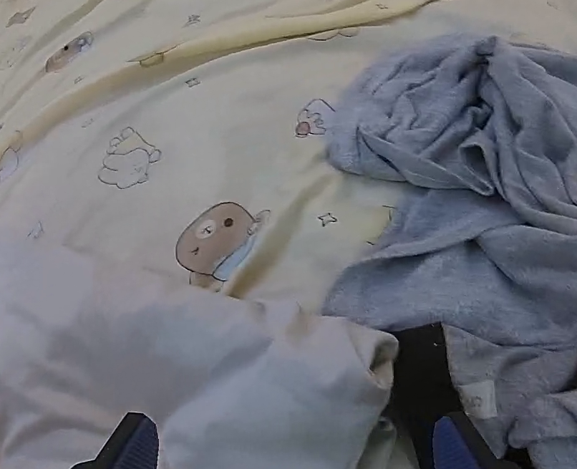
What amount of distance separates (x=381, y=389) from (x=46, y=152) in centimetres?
30.4

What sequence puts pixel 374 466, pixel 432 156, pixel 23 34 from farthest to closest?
pixel 23 34 → pixel 432 156 → pixel 374 466

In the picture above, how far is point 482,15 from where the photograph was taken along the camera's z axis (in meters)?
0.314

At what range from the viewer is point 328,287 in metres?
0.216

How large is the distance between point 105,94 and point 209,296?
22.5 cm

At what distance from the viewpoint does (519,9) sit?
31.3 cm

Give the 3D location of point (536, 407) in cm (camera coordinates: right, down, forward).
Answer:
(9.5, 6.2, 14.0)

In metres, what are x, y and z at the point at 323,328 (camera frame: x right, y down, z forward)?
(0.014, 0.037, 0.175)

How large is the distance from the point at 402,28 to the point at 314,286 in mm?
229

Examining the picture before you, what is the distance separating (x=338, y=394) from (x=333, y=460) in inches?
1.08

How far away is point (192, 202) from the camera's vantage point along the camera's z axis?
257 millimetres

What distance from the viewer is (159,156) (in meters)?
0.282

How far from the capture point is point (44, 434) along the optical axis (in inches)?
7.72

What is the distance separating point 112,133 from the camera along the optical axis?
0.304 metres

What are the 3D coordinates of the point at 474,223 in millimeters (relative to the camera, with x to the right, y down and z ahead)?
(90, -8, 202)

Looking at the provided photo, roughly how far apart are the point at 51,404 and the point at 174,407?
7.6cm

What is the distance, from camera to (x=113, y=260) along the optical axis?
246 mm

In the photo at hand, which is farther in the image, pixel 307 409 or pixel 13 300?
pixel 13 300

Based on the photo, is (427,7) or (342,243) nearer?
(342,243)

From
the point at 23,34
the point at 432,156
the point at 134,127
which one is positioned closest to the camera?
the point at 432,156

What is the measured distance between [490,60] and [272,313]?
0.192 metres

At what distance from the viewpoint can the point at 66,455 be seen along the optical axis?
0.190 meters
